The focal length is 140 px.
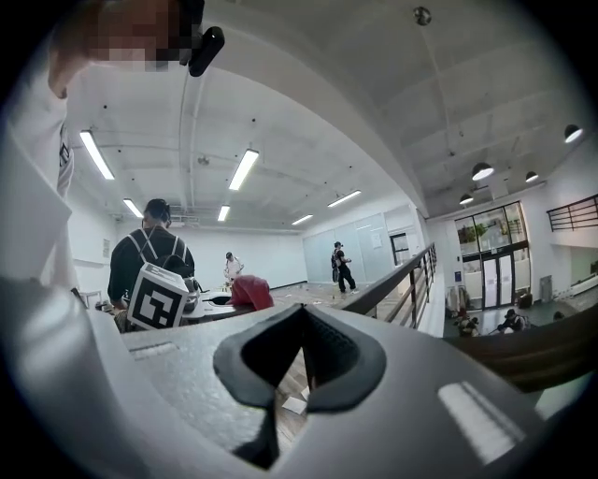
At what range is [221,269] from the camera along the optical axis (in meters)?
4.901

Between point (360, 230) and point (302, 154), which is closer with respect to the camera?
point (302, 154)

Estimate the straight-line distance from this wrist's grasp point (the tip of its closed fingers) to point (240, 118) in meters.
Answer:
2.913

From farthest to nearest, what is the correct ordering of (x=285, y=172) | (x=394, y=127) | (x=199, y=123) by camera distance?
(x=285, y=172)
(x=394, y=127)
(x=199, y=123)

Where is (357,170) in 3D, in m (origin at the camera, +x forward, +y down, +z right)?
(3.938, -1.960, 1.634)

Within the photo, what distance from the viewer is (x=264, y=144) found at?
261.7 cm

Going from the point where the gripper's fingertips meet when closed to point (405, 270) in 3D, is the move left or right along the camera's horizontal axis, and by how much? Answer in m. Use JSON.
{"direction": "right", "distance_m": 0.758}

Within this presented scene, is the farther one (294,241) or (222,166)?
(294,241)

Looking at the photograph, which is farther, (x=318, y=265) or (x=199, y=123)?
(x=318, y=265)

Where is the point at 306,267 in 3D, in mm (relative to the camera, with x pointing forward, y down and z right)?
(6823, 1570, 115)

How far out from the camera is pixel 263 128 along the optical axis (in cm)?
221.1

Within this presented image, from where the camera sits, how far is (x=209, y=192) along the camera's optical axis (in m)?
3.833

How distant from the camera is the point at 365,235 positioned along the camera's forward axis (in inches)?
185.28

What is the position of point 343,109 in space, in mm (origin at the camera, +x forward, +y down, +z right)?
(778, -876, 278)

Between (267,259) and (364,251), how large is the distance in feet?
12.877

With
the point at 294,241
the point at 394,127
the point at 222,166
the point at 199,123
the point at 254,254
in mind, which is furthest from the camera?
the point at 294,241

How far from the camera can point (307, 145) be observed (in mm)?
2828

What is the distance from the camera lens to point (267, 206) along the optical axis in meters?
5.607

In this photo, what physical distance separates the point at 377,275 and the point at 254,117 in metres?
5.299

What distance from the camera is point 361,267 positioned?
477.1 cm

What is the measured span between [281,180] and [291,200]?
1500 mm

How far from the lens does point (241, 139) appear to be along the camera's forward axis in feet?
7.714

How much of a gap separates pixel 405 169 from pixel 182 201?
5.540 m

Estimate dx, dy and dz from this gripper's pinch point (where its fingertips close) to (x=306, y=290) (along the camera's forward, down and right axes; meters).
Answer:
(5.023, 2.041, 0.095)

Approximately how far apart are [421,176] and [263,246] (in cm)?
670.4

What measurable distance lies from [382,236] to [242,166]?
14.261 ft

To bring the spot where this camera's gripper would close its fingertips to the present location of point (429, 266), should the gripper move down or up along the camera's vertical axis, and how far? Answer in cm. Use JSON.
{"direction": "down", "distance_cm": 69.4}
